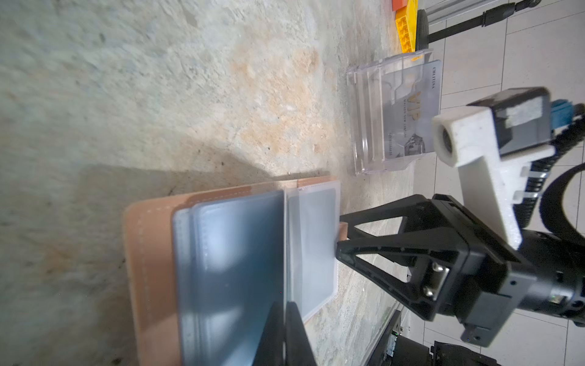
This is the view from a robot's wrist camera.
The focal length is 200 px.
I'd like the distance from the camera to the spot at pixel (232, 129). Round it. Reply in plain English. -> In camera coordinates, the spot at pixel (232, 129) has a depth of 0.10 meters.
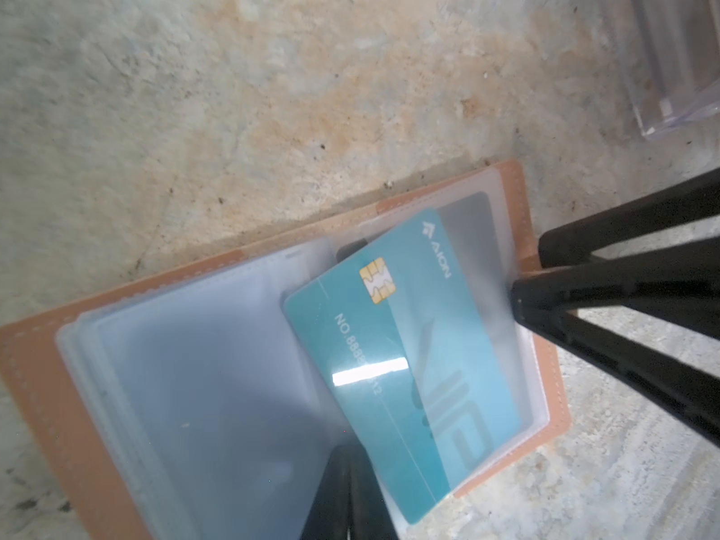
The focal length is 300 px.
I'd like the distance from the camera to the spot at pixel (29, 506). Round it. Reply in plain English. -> In camera coordinates, the spot at pixel (29, 506) has a depth of 0.07 meters.
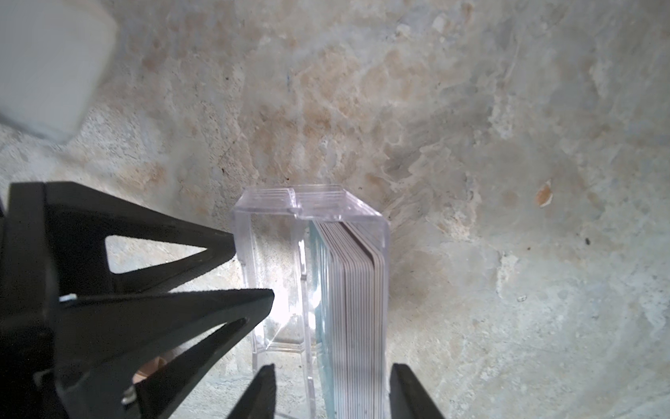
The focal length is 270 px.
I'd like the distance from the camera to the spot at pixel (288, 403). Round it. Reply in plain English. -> In camera coordinates, the spot at pixel (288, 403) has a depth of 0.20 meters.
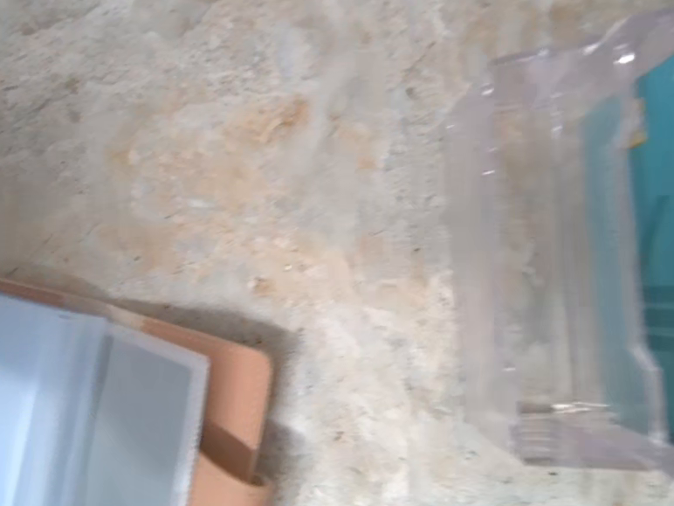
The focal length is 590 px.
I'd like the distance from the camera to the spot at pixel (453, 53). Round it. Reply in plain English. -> In camera coordinates, the spot at pixel (453, 53) has a depth of 0.21 meters.
